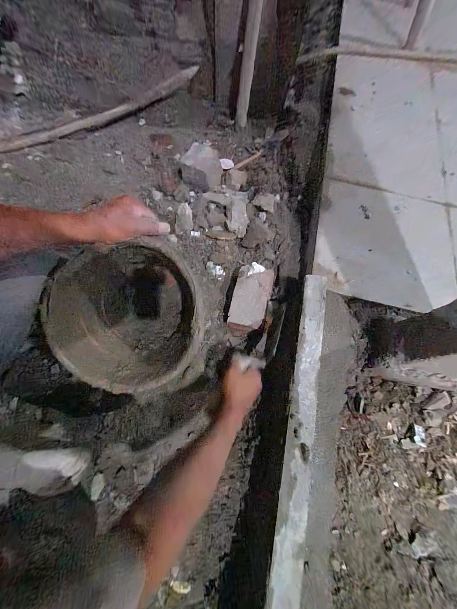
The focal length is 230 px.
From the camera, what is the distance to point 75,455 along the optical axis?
47.2cm

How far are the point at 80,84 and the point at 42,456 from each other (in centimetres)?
149.4

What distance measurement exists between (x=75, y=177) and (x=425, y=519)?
55.53 inches

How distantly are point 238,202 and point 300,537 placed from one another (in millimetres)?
867

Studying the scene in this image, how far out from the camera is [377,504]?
18.48 inches

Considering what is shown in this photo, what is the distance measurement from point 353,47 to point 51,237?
147.9 cm

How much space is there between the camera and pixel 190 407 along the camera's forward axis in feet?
1.72

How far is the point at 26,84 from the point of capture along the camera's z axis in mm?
988

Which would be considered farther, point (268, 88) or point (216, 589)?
point (268, 88)

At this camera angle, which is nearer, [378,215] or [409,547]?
[409,547]

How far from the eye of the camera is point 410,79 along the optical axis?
1015mm

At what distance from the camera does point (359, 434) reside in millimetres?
543

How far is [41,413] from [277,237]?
0.81 m

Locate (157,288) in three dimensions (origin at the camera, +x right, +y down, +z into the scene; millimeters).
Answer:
(-179, -36, 579)

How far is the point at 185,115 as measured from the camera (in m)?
1.06

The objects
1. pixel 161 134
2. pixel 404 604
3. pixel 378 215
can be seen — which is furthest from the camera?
pixel 161 134

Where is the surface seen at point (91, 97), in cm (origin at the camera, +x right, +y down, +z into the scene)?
(-64.0, -95.9, 114.3)

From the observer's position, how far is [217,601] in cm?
39.2

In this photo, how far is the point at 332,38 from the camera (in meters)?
1.37

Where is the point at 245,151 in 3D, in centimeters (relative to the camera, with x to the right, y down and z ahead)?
(7.1, -60.5, 96.0)

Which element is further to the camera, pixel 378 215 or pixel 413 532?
pixel 378 215

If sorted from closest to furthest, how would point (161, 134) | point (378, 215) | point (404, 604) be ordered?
point (404, 604)
point (378, 215)
point (161, 134)

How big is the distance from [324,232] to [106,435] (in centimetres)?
76.8
